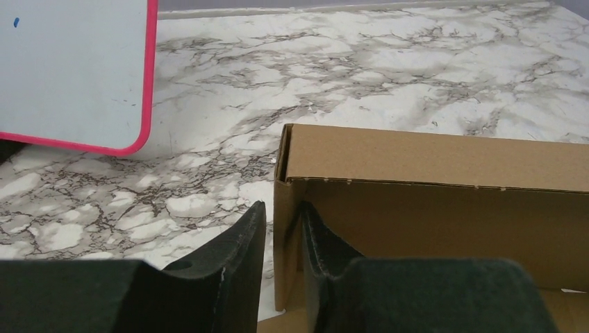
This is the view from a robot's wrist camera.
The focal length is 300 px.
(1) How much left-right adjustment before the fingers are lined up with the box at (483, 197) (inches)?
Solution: Right by 3.7in
